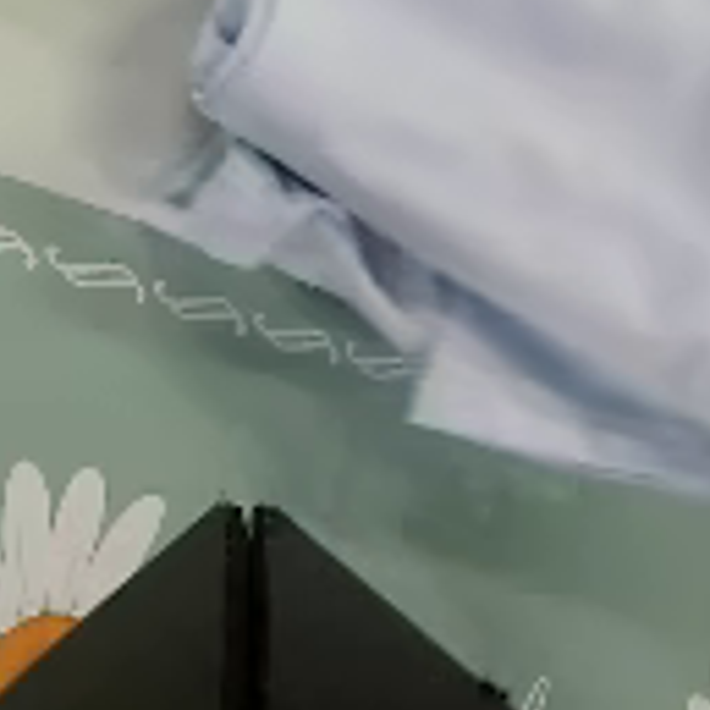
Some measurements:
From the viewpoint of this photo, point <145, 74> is 37.5cm away.
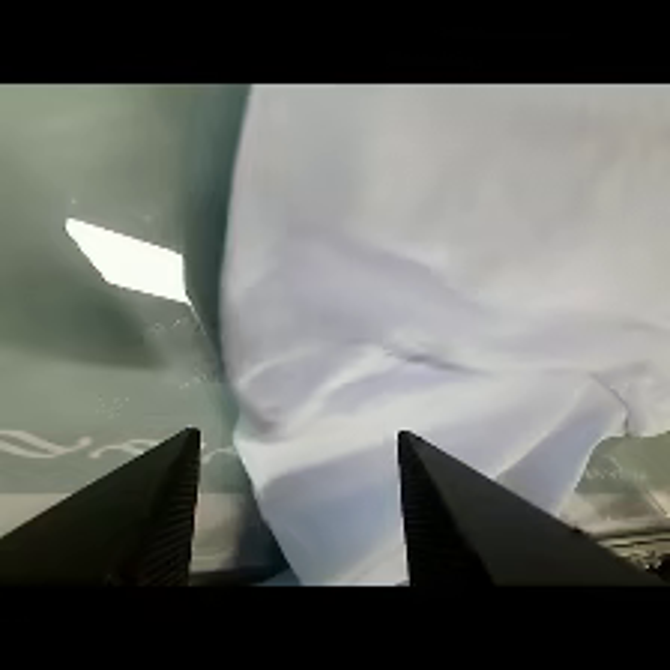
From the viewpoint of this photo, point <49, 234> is 13.8cm away.
